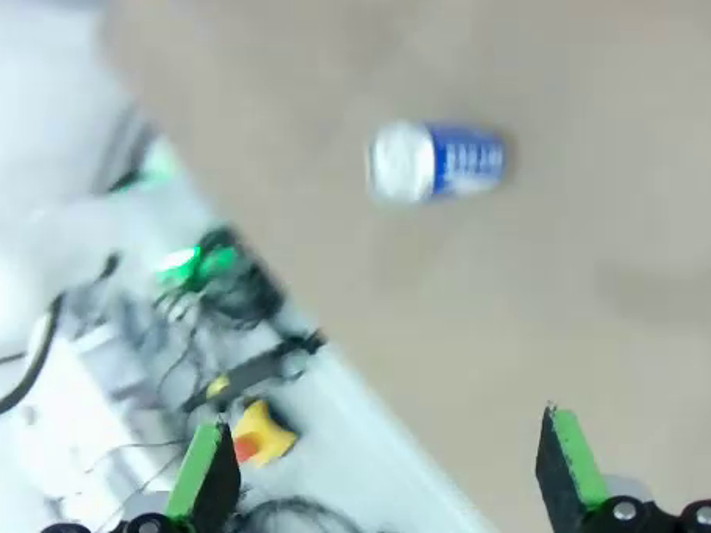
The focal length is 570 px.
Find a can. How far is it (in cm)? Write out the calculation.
Pixel: (422, 161)
Edges: (436, 124), (436, 197)
Size in pixels = 197 - 124 = 73 px
Physical size ≈ 4.7 cm
Distance = focal length × physical size / size in pixels = 570 × 4.7 / 73 = 36.7 cm
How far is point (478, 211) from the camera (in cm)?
45.7
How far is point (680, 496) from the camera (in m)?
0.40
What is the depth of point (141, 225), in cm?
75.2
